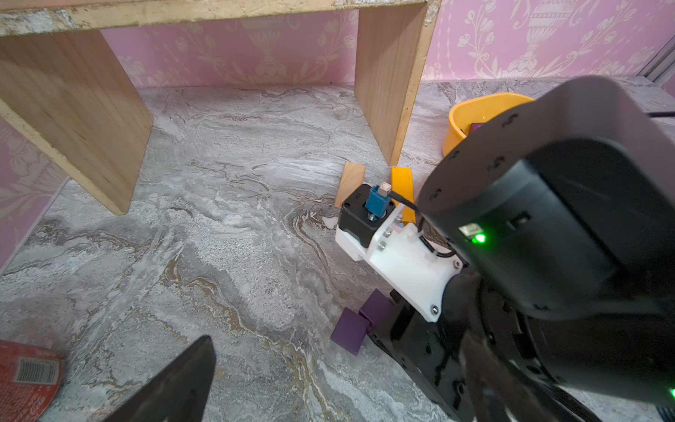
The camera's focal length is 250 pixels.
The spot at pixel <391, 36> sits 0.303 m from the camera.
The image puts the spot at pixel <210, 344> at a depth of 0.095 m.
In camera coordinates, the spot at pixel <102, 241> has a depth of 0.315 m.
Comparing the spot at pixel <229, 289> and the spot at pixel <429, 251>, the more distant object is the spot at pixel <229, 289>.
The camera is separated from the spot at pixel <224, 415> by 0.226 m.
Measured in 3D, the distance from the spot at pixel <229, 289> to the spot at pixel <210, 344> is 0.207 m.
